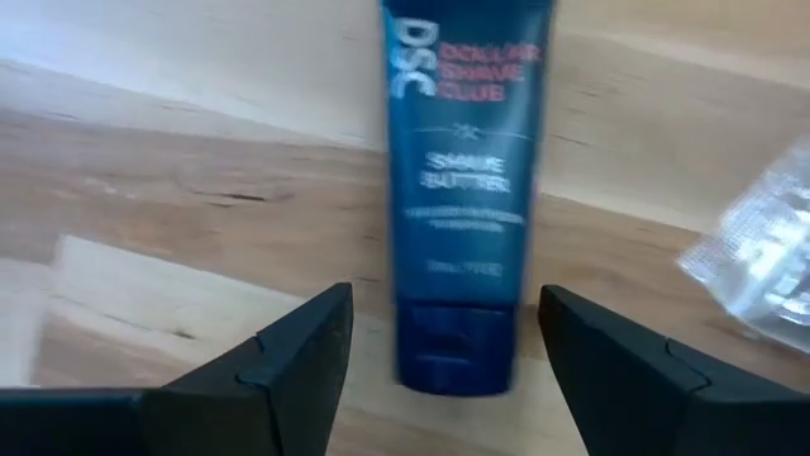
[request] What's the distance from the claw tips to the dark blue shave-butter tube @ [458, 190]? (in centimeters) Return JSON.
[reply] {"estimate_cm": 3.4}
